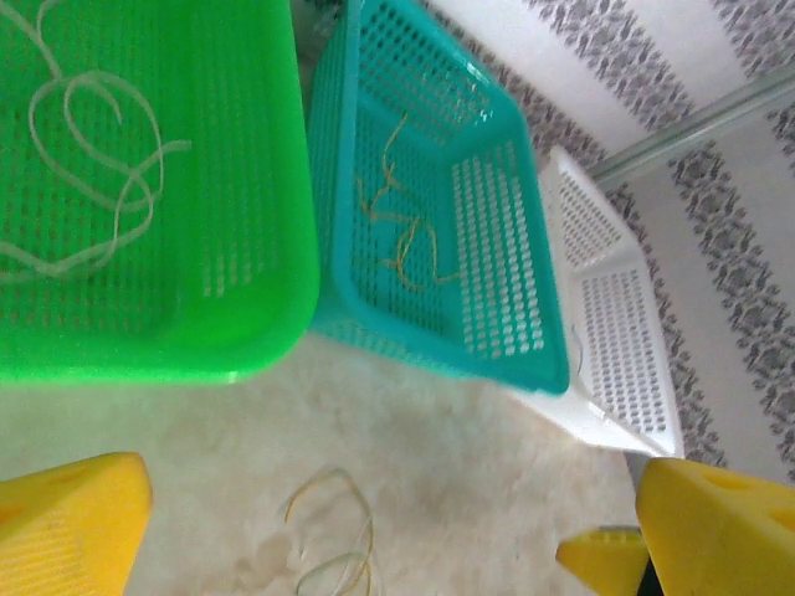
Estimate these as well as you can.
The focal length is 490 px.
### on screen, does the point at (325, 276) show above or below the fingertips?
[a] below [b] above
b

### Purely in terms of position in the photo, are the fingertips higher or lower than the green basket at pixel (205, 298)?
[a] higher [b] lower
b

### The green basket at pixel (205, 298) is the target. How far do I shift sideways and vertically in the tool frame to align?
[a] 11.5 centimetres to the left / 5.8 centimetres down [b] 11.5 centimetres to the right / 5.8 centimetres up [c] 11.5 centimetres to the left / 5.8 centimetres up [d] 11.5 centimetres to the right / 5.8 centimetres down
a

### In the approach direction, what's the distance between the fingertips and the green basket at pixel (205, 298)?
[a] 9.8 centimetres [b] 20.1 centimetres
b

